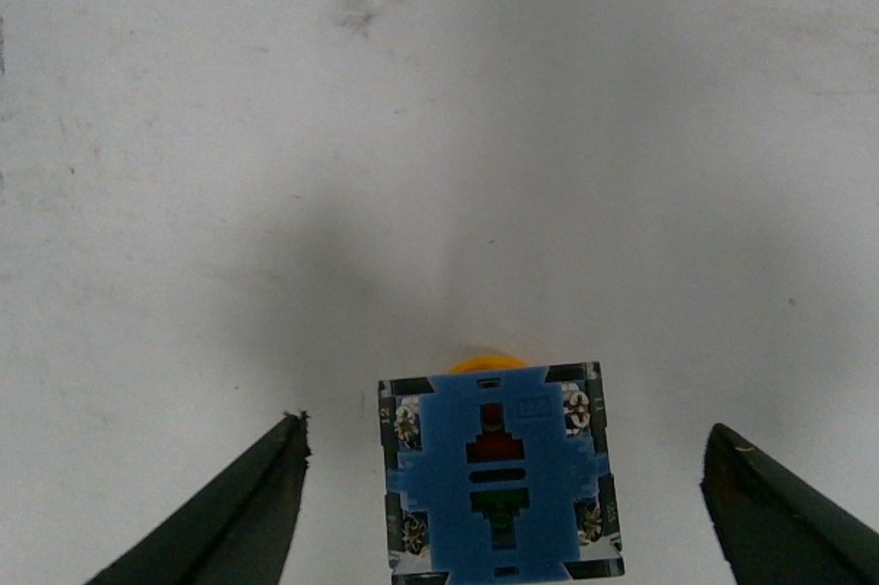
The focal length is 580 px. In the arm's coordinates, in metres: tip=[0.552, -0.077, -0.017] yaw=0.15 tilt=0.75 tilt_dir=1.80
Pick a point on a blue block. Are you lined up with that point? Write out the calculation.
Blue block: at (499, 492)
Where the gripper would land if lowered vertically: (497, 417)
Error right in the image ≈ 0.000 m
Error up in the image ≈ -0.011 m
Image right, in the arm's axes = (cos(yaw), sin(yaw)) = (cos(0.15), sin(0.15)) = (0.989, 0.149)
Image up, in the arm's axes = (-sin(yaw), cos(yaw)) = (-0.149, 0.989)
Move = error right × image right + error up × image up = 0.000 × (0.989, 0.149) + (-0.011) × (-0.149, 0.989) = (0.002, -0.011) m
Goal = tip + move = (0.552, -0.077) + (0.002, -0.011) = (0.554, -0.088) m
Length of the move = √(0.002² + (-0.011)²) = 0.011 m
Lined up (within 0.02 m)? 0.011 < 0.02, so yes
